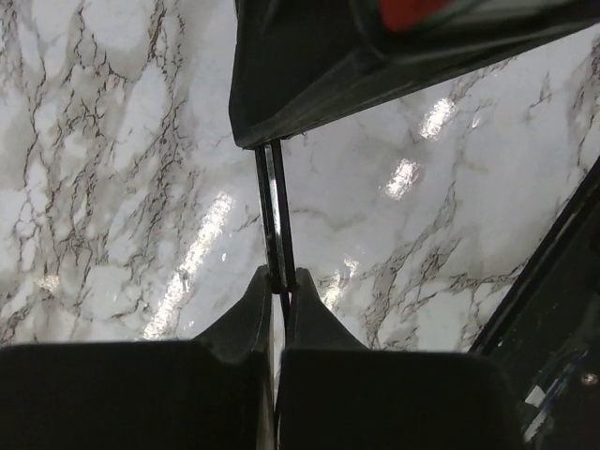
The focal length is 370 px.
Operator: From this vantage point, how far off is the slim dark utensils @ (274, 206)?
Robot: Roughly 11.8 centimeters
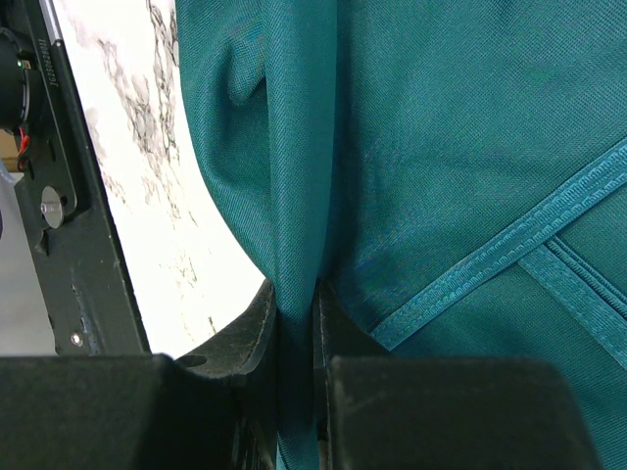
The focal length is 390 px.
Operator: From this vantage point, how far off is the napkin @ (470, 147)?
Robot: Roughly 11.3 centimeters
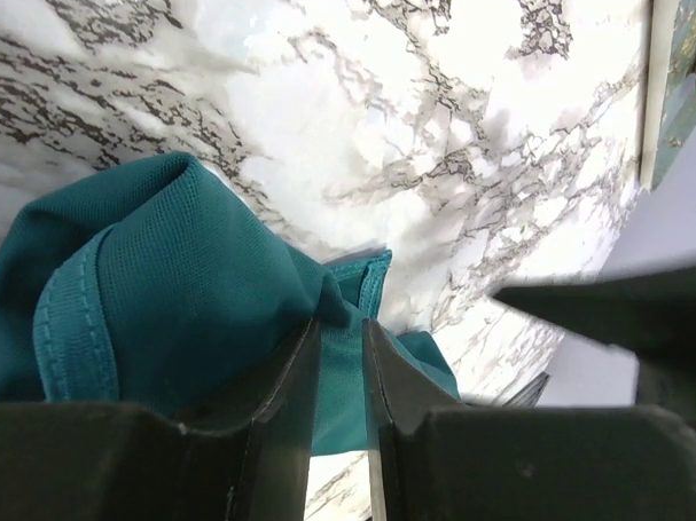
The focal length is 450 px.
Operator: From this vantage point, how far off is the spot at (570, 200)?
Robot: Roughly 38.1 centimeters
